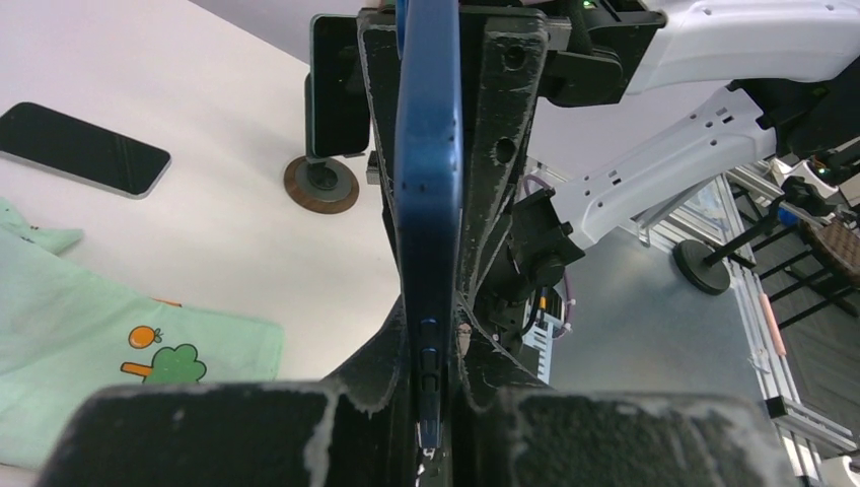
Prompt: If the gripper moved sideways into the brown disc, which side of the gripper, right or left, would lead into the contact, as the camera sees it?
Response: left

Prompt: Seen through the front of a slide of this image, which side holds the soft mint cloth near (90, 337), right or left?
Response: left

